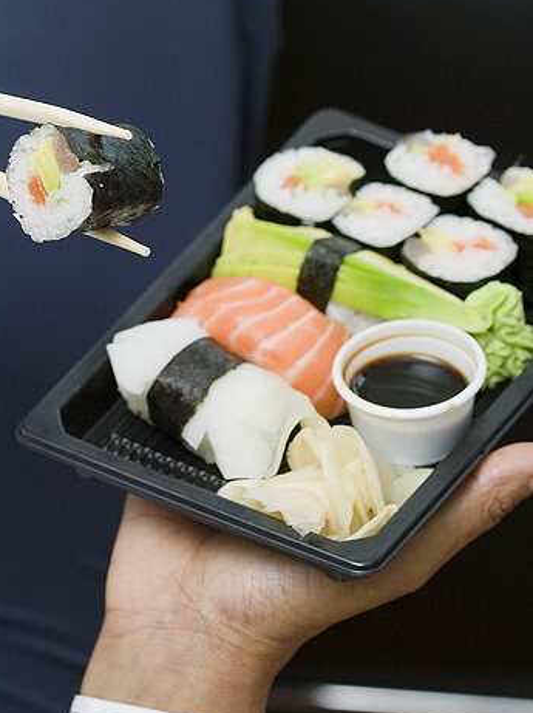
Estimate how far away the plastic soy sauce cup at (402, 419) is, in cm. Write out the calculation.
Edge pixels: (332, 379), (485, 379)
True size ≈ 4.9 cm
Apparent size = 485 − 332 = 153 px
Focal length ≈ 4220 px
Depth = focal length × true size / apparent size = 4220 × 4.9 / 153 = 135.2 cm
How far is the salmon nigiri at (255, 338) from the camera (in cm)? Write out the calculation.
Edge pixels: (183, 300), (344, 409)
True size ≈ 6.2 cm
Apparent size = √((344 − 183)² + (409 − 300)²) = 194 px
Depth = focal length × true size / apparent size = 4220 × 6.2 / 194 = 134.9 cm
